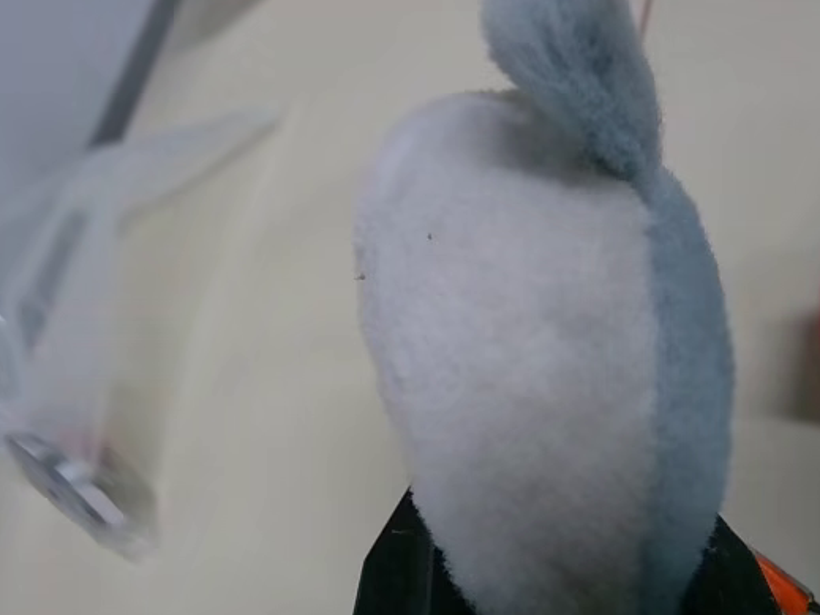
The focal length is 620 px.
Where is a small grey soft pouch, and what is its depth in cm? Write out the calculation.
Position in the image: (525, 342)
Edges: (391, 420), (726, 329)
Size in the image = √((726 − 391)² + (420 − 329)²) = 347 px
Actual size ≈ 3.4 cm
Distance from the camera = focal length × actual size / size in the image = 620 × 3.4 / 347 = 6.1 cm
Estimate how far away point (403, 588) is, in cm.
6.1
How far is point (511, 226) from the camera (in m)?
0.062
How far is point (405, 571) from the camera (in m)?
0.062
